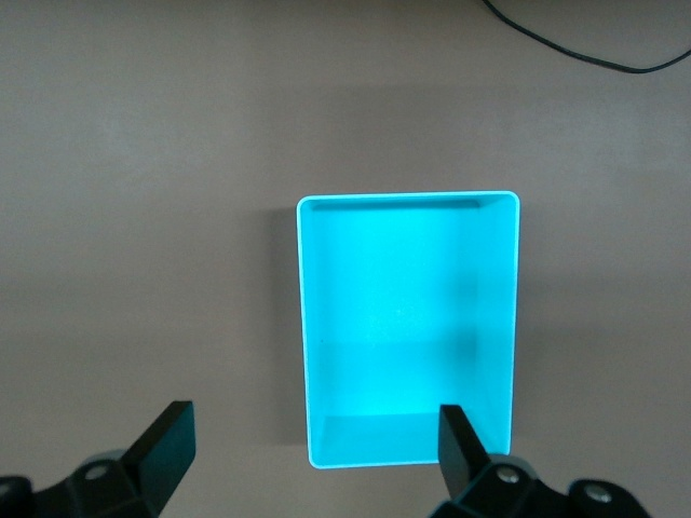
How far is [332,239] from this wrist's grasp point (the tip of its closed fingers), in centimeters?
38.8

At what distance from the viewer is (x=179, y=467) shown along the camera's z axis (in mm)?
137

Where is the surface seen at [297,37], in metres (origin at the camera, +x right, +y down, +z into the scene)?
(-0.062, -0.274, 0.509)

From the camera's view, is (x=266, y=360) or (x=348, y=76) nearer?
(x=348, y=76)

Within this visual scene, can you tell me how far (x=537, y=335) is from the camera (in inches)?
22.48

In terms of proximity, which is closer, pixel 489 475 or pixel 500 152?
pixel 489 475

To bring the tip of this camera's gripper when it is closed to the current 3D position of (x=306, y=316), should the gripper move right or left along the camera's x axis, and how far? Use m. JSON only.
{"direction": "left", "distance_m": 0.036}

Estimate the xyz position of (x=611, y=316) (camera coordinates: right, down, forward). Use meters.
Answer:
(0.362, 0.077, 0.569)

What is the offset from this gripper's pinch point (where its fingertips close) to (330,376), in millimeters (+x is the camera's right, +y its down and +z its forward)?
(-13, 97, 404)

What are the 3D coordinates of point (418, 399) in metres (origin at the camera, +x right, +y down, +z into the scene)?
(0.097, 0.192, 0.575)

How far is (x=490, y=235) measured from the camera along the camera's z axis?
0.519 m

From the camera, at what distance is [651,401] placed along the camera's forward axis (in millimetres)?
588

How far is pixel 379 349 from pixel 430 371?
77 millimetres

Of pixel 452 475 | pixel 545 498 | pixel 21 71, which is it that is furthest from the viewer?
pixel 21 71

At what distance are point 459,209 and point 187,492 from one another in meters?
0.551

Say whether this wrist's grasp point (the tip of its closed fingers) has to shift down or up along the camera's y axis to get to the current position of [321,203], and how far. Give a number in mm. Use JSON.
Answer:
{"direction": "up", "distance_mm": 129}

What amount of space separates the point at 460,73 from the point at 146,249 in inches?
18.13

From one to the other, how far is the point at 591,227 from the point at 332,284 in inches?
13.85

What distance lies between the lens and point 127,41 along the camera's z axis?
1.659ft

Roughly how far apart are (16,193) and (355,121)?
44.3 centimetres

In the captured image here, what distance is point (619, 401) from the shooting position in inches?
23.12

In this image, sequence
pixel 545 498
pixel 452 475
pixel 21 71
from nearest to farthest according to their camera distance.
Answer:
pixel 545 498 → pixel 452 475 → pixel 21 71

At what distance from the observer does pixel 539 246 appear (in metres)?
0.553

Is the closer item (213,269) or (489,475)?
(489,475)

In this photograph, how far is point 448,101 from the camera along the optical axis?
1.716 feet

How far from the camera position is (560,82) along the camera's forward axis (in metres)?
0.522

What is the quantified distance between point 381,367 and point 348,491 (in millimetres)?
197
